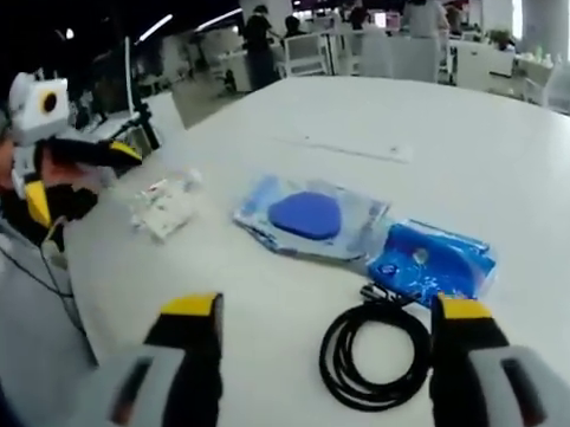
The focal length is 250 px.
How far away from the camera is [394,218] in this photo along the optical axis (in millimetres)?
319

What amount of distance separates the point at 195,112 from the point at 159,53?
2.61 m

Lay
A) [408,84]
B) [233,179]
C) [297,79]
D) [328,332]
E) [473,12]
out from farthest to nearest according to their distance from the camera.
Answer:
[473,12] → [297,79] → [408,84] → [233,179] → [328,332]

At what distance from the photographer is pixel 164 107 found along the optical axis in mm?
1836

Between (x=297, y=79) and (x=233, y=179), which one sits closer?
(x=233, y=179)

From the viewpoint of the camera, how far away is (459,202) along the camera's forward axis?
30.3 centimetres

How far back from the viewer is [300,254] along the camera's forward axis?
0.31 metres

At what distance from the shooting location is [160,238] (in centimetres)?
40.4

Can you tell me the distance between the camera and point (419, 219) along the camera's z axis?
0.30 meters

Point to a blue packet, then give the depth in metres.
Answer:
(436, 257), 0.235 metres

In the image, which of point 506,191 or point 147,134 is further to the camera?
point 147,134

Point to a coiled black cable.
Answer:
(377,357)

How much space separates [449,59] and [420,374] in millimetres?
3002

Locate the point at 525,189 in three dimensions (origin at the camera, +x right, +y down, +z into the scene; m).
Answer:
(0.403, -0.028, 0.271)

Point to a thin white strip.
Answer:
(360, 148)

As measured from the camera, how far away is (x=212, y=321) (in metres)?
0.09

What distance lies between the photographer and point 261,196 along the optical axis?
1.291 ft

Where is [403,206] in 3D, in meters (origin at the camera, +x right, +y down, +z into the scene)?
(0.170, -0.008, 0.329)

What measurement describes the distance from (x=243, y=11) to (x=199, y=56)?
1.52 m

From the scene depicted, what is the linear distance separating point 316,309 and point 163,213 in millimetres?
275
